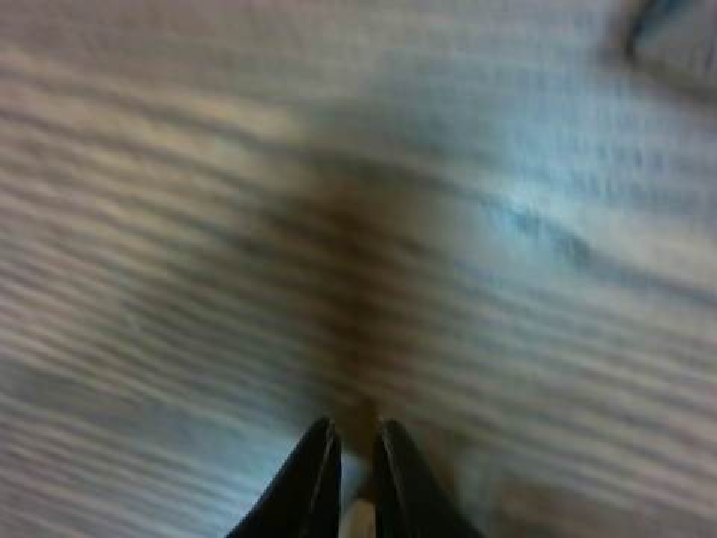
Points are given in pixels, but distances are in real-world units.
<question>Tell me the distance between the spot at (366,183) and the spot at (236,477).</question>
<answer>7.5 centimetres</answer>
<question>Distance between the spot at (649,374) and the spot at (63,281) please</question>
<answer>13.5 centimetres</answer>
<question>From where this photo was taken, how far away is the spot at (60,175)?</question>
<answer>11.2 centimetres</answer>
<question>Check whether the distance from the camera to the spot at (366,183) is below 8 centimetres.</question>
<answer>no</answer>
